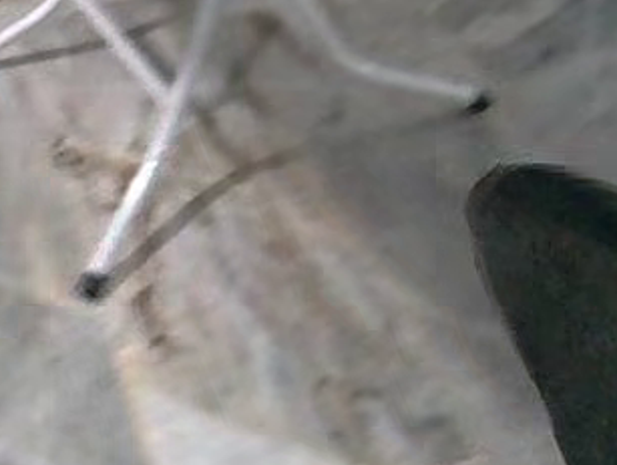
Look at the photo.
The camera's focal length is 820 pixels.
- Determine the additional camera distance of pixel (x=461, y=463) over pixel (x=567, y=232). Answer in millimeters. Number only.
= 785
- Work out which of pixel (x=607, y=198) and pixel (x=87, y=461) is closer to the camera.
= pixel (x=607, y=198)
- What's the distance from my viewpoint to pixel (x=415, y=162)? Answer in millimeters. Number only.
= 1090
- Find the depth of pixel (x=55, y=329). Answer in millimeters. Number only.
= 942
